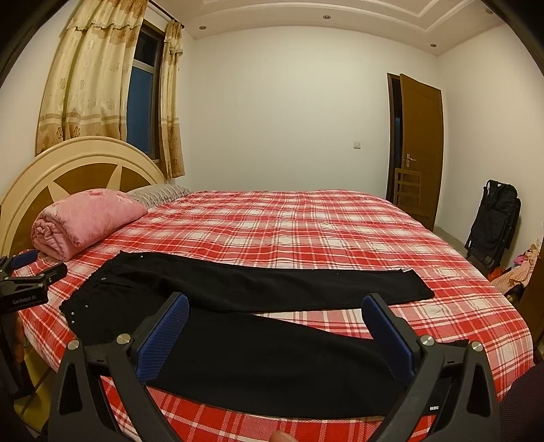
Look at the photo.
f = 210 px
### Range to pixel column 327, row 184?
238 cm

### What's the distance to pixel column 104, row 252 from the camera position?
59 cm

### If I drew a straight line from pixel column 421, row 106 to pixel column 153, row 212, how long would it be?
297 cm

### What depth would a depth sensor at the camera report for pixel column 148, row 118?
152 cm

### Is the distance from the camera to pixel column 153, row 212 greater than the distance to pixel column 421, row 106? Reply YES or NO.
NO

